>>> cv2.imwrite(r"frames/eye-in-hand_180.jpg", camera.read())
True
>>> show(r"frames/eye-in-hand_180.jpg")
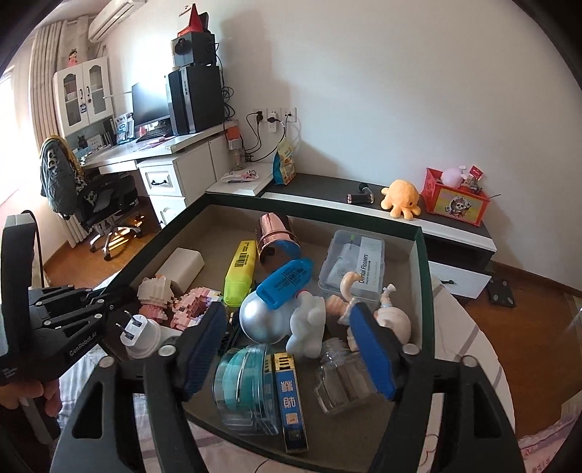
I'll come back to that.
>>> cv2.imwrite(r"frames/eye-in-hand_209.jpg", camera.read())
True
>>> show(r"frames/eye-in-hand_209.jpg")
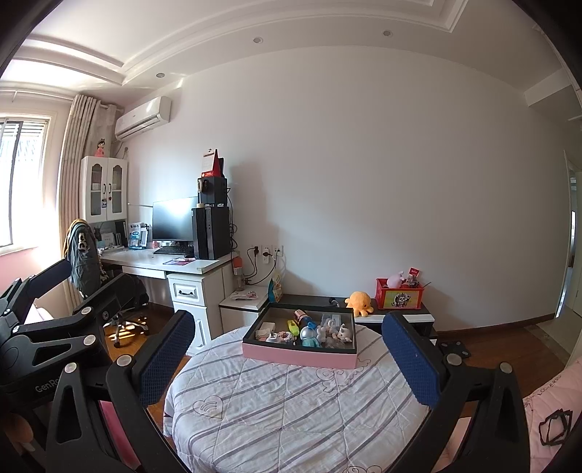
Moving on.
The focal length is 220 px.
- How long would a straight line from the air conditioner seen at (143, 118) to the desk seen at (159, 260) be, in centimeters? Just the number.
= 153.9
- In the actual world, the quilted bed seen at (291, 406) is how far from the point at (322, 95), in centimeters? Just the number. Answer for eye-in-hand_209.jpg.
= 193.7
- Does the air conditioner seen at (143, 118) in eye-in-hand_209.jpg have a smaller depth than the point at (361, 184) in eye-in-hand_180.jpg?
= No.
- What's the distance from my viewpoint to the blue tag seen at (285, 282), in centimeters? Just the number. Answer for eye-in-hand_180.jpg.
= 17.0
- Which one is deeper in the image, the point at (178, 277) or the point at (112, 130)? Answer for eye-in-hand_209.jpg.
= point at (112, 130)
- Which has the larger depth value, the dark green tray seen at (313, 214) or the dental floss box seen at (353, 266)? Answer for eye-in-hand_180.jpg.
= dark green tray
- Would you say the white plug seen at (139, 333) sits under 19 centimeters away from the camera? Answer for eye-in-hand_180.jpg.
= Yes.
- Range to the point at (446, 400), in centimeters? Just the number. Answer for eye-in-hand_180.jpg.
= 5.3
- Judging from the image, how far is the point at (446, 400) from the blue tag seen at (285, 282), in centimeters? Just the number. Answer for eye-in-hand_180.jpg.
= 13.6
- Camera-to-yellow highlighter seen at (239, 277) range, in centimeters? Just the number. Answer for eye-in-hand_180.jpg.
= 21.2
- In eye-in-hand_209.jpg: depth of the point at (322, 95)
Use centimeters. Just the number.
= 148.8
